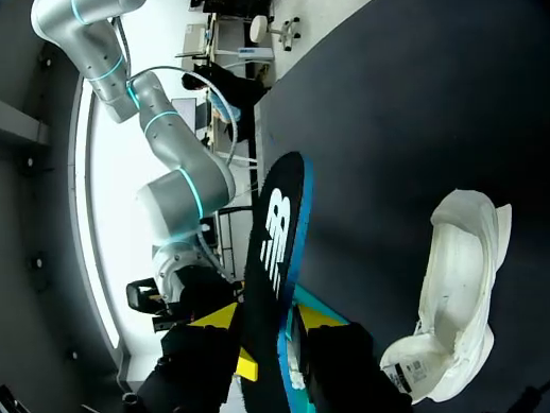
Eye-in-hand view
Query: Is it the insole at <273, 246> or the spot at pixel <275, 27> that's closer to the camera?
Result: Closer: the insole at <273, 246>
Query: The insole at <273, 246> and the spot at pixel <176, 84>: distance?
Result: Around 3.39 m, point to point.
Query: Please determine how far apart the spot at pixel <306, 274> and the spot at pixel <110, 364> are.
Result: My estimate is 3.68 m.
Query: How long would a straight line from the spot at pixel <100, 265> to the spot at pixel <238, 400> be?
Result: Best guess: 2.65 m.
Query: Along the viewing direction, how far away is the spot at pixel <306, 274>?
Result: It's 0.61 m away.
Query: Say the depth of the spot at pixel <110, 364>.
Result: 2.07 m, roughly.
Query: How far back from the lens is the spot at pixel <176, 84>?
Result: 2.65 m from the camera.
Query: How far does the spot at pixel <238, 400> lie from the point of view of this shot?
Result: About 2.05 m from the camera.
